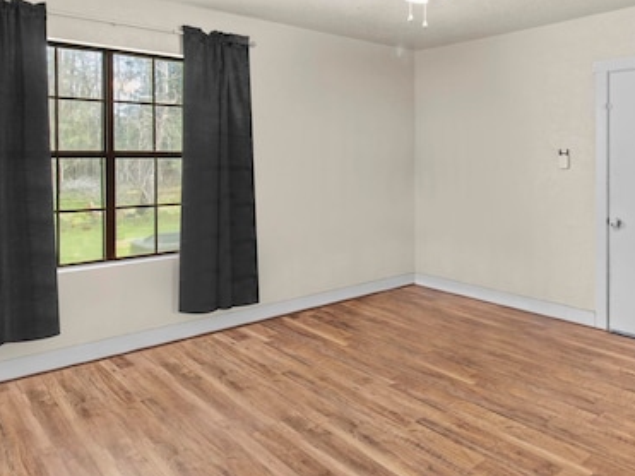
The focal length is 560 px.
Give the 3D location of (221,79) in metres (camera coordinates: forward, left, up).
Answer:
(4.43, 0.74, 1.26)

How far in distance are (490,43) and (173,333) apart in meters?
3.79

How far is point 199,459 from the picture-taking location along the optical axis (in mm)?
2721

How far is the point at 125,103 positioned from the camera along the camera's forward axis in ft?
13.7

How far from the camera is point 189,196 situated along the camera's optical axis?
4.33 meters

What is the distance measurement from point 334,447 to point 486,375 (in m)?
1.30

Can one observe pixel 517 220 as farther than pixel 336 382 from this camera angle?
Yes

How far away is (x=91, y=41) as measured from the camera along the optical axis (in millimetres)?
3914

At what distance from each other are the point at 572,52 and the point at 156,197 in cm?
358

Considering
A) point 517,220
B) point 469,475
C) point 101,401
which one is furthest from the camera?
point 517,220

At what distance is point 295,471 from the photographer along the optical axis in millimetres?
2570

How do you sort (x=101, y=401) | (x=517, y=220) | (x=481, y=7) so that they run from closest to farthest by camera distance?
1. (x=101, y=401)
2. (x=481, y=7)
3. (x=517, y=220)

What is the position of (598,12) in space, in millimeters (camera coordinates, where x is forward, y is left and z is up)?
(4146, -2240, 1796)

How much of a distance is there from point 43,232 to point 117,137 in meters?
0.86

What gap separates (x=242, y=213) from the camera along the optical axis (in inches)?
181

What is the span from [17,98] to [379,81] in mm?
3267

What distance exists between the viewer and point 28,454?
9.37 feet

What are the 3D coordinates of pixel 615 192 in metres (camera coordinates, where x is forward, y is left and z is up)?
(4.22, -2.38, 0.36)

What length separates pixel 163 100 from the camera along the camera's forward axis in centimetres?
437

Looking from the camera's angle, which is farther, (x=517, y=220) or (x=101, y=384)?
(x=517, y=220)

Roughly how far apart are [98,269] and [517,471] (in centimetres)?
304

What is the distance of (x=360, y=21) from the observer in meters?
4.65

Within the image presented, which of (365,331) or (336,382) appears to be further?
(365,331)
